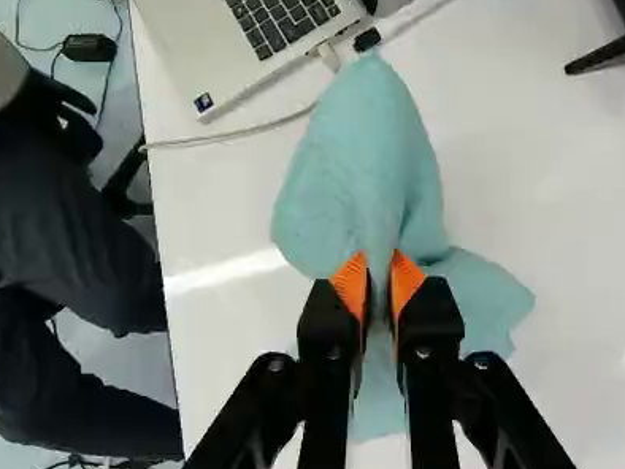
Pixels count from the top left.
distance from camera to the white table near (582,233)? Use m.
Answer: 0.296 meters
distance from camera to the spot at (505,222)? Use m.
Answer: 0.316 meters
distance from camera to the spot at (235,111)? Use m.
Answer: 0.408 meters
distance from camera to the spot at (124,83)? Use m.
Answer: 1.487 meters
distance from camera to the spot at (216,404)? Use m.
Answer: 0.368 meters
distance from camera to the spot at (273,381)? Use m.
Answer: 0.126 meters
